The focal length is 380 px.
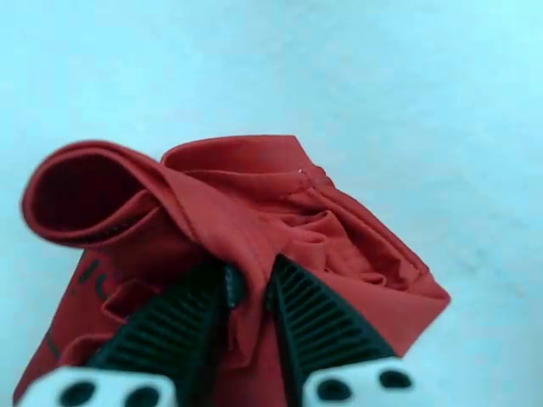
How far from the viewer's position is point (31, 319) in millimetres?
177

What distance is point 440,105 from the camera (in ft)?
0.465

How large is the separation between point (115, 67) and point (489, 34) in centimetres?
14.3

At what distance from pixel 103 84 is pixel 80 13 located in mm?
30

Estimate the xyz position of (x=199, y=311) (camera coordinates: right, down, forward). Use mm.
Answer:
(-18, 28, 99)

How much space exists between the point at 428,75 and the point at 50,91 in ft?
0.501

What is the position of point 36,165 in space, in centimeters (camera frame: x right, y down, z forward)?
(-10.3, -1.7, 16.8)

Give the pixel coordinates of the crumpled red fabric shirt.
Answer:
[255, 195]

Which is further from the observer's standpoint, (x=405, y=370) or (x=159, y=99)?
(x=159, y=99)

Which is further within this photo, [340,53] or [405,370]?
[340,53]

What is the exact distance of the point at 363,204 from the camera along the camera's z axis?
0.490 feet

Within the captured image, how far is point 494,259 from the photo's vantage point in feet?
0.476

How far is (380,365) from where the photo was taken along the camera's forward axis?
3.04 inches

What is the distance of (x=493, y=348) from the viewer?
0.149 metres

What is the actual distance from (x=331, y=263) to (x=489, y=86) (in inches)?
3.36

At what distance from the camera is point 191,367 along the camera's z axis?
8.2 centimetres

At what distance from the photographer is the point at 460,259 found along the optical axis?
147mm

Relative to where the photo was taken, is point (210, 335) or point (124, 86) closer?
point (210, 335)
